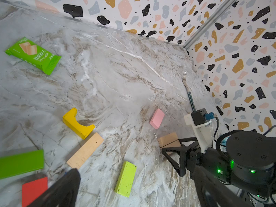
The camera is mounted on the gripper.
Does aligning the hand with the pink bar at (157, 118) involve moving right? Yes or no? Yes
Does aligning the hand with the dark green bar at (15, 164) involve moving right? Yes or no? No
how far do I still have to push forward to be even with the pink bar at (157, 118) Ignoring sideways offset, the pink bar at (157, 118) is ahead of the fingertips along the gripper's axis by 9.9 in.
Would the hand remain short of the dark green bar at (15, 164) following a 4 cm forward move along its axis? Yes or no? Yes
